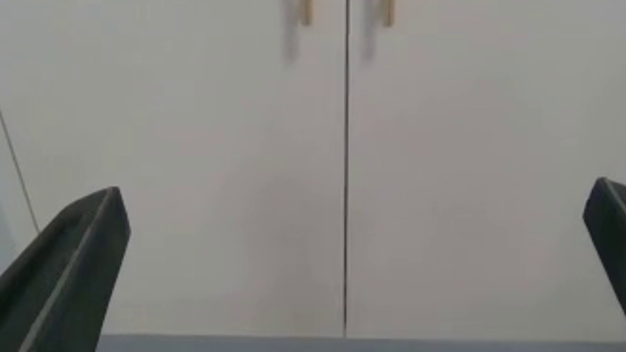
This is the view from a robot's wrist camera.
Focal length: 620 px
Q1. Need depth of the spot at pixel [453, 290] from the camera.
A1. ~828 mm

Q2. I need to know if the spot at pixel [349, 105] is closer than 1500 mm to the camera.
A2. yes

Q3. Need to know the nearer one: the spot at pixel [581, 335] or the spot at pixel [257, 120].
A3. the spot at pixel [257, 120]

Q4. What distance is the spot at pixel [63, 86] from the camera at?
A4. ~706 mm

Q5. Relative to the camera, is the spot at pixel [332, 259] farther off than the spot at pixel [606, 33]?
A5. yes

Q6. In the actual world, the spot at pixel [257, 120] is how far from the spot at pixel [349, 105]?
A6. ~106 mm

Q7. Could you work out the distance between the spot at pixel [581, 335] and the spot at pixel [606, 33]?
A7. ~444 mm

